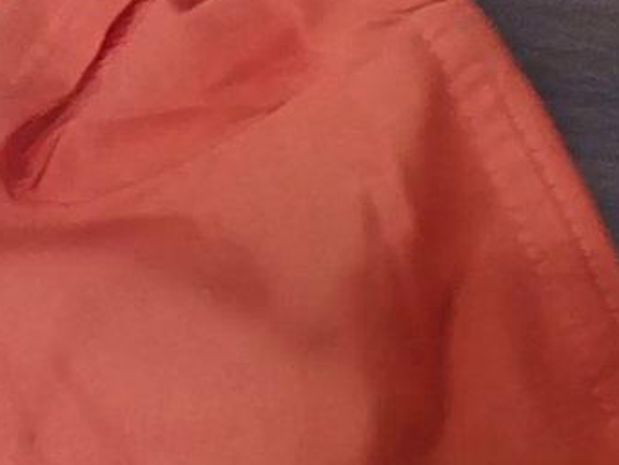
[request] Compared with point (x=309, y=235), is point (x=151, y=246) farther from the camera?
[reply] yes
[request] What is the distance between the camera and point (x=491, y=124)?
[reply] 108 mm
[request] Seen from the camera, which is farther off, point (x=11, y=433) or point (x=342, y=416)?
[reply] point (x=11, y=433)
